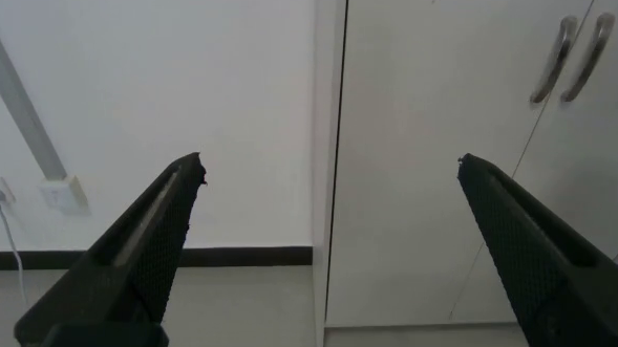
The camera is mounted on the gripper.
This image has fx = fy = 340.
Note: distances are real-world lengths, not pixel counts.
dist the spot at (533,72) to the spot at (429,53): 4.7 inches.
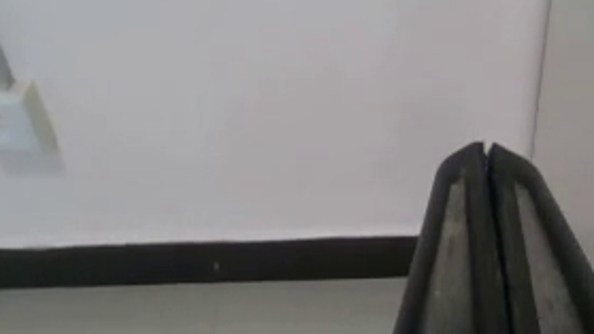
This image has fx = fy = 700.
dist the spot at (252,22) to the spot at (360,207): 9.2 inches.
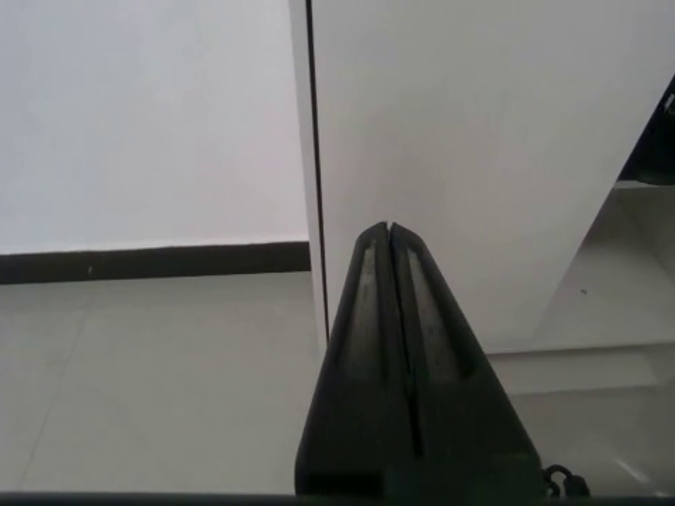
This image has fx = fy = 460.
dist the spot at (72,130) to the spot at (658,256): 29.4 inches.
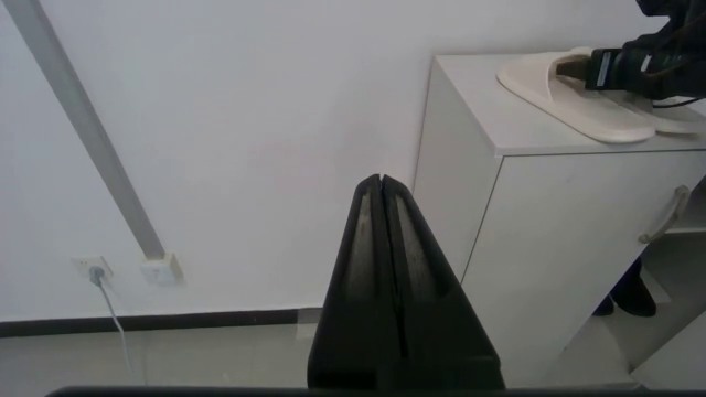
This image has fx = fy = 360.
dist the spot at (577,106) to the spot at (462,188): 5.5 inches.
